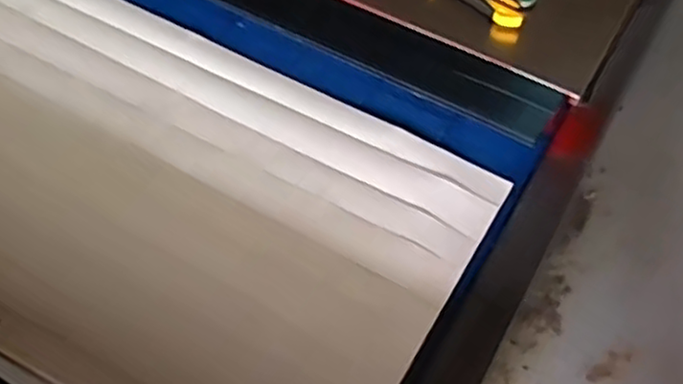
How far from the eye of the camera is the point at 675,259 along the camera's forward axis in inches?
57.50

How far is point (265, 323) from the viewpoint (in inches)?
25.69

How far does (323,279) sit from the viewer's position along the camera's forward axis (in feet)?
2.18

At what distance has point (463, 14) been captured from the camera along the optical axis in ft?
2.82

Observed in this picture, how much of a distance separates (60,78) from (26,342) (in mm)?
364

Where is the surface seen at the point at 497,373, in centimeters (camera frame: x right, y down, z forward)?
(30.2, 34.5, 135.3)

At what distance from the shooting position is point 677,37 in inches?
72.21

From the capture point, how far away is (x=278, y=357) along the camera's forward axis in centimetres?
64.1

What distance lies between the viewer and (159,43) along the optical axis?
850 mm

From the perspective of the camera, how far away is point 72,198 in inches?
30.04

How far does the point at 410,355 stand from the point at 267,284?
0.14m

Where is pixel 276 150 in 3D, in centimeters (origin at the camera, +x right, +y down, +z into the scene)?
(-6.6, -4.5, 76.5)

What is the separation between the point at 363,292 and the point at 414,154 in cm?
16.6

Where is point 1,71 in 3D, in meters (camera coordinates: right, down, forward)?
(-0.379, -0.139, 0.838)

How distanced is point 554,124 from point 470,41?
0.481ft

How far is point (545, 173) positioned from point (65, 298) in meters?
0.49

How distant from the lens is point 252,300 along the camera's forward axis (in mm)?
661

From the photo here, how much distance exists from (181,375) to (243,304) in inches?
3.07
